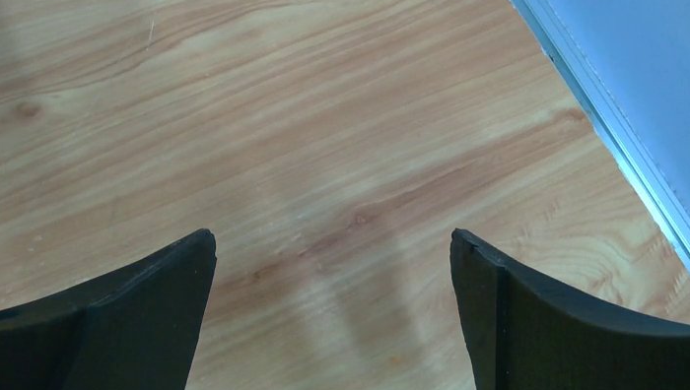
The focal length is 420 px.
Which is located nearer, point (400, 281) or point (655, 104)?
point (400, 281)

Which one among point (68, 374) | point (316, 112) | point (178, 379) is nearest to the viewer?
point (68, 374)

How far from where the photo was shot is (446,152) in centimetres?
21.9

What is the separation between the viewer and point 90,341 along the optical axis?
0.078 metres

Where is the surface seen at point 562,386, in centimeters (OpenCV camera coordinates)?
(3.7, 3.3, 7.2)

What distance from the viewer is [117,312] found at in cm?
8.7

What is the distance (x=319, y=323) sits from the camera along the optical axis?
0.614 feet

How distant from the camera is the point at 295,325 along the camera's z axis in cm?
18.6

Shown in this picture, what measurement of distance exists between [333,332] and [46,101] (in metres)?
0.167

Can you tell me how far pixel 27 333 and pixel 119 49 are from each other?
0.178m

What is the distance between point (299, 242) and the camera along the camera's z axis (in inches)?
7.68

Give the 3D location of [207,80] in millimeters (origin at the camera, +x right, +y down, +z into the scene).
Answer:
(-67, -57, 207)

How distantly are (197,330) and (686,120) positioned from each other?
0.993ft

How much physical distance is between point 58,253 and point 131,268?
99mm

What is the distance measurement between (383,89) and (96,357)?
0.179m

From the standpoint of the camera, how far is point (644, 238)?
0.737ft

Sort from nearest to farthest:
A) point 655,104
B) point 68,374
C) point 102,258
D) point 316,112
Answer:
point 68,374 → point 102,258 → point 316,112 → point 655,104

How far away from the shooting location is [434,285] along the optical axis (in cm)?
20.0

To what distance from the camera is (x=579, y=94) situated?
27.0cm

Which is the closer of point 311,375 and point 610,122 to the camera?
point 311,375

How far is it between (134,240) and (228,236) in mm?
39

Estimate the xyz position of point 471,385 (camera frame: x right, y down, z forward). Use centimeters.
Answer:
(5.7, 8.6, 19.1)

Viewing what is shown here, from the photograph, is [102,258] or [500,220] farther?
[500,220]
